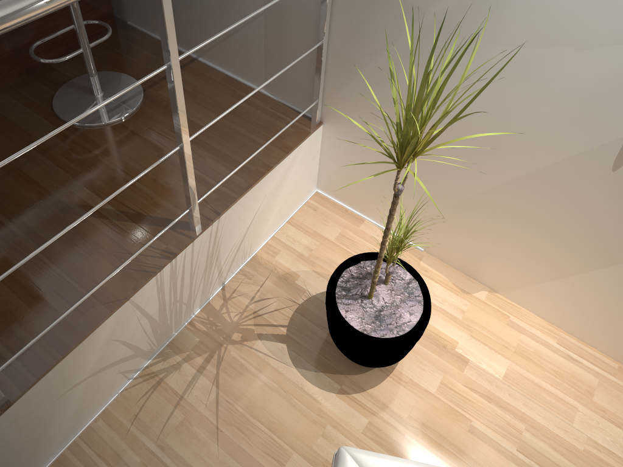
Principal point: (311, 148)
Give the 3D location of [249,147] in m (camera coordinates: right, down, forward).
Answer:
(-0.26, 0.00, 2.24)

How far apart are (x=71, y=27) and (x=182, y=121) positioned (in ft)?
3.65

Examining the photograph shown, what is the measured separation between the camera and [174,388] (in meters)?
1.95

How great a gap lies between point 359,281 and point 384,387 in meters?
0.42

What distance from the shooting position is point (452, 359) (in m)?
2.10

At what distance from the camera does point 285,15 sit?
7.10 feet

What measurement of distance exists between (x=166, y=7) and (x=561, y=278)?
1748mm

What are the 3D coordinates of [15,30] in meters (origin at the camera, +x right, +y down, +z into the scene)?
(-1.31, -0.52, 2.36)

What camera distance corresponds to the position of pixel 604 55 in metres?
1.52

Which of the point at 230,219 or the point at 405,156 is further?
the point at 230,219

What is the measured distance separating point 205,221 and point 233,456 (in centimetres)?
80

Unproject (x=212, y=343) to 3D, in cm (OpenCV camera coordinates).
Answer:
(-39, 76, 208)

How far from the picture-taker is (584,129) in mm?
1674

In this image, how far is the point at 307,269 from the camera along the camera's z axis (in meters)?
2.36

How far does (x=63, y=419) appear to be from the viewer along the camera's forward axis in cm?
171

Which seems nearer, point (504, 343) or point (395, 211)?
point (395, 211)

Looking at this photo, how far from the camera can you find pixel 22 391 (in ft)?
4.87

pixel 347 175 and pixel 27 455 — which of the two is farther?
pixel 347 175

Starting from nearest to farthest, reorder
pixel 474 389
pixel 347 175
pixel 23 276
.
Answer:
1. pixel 23 276
2. pixel 474 389
3. pixel 347 175

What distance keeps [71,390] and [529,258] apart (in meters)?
1.70

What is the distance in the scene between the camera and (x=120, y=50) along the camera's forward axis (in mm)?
2691

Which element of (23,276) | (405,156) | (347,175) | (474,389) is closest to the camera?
(405,156)

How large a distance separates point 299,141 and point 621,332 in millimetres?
1462
